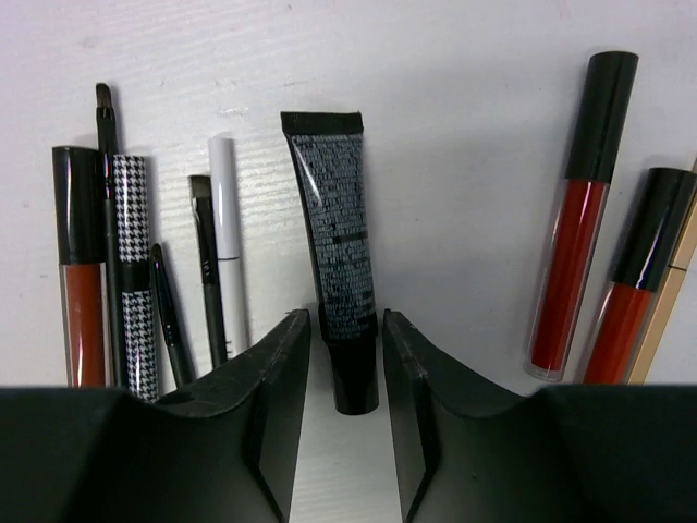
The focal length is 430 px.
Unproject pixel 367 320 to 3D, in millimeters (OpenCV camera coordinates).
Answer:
(7, 19, 135)

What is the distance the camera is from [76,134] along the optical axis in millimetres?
144

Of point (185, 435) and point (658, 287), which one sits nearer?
point (185, 435)

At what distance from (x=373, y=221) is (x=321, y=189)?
0.024m

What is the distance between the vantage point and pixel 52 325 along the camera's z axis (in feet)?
0.508

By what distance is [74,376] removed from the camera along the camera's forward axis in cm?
14.8

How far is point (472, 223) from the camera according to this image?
0.143 m

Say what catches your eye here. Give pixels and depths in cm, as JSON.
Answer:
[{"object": "black brush", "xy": [205, 263], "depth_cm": 14.5}, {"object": "short black pencil", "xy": [167, 311], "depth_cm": 14.7}, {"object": "houndstooth-patterned pencil", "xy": [134, 274], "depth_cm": 14.4}, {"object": "tan stick", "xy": [670, 295], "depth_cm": 14.1}, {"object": "black squeeze tube", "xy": [339, 229], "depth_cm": 13.0}, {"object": "white pencil", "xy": [225, 251], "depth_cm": 14.7}]

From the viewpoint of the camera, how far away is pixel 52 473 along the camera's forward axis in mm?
31

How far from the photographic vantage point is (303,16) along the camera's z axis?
5.33 inches

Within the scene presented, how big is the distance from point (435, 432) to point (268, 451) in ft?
0.118

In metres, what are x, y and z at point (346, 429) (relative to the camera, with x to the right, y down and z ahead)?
(0.001, 0.062, 0.156)

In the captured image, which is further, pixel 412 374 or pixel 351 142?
pixel 351 142

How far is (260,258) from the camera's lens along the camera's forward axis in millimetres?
148

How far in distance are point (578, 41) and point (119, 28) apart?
147 millimetres

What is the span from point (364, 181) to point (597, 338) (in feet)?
0.308

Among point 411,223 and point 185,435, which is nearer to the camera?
point 185,435

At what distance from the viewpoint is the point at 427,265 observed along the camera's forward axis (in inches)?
5.73
